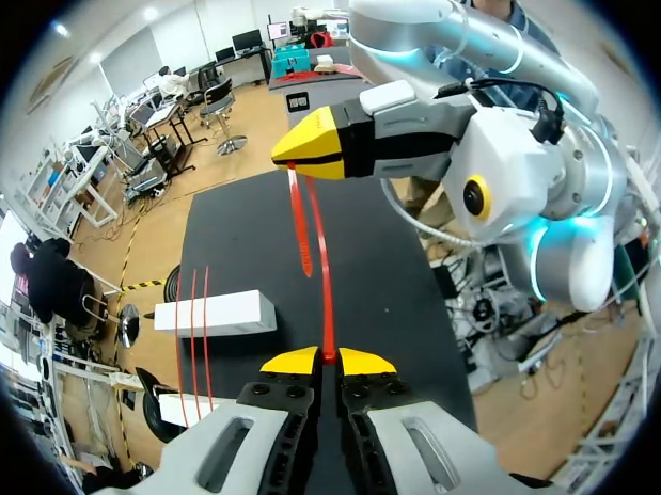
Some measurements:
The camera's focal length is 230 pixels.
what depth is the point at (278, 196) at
About 67.9 centimeters
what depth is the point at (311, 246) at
About 58.2 centimeters
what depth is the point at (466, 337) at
About 98.1 centimeters
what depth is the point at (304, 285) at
About 53.1 centimeters
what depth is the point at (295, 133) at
About 12.9 centimeters
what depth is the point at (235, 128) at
About 247.6 centimeters
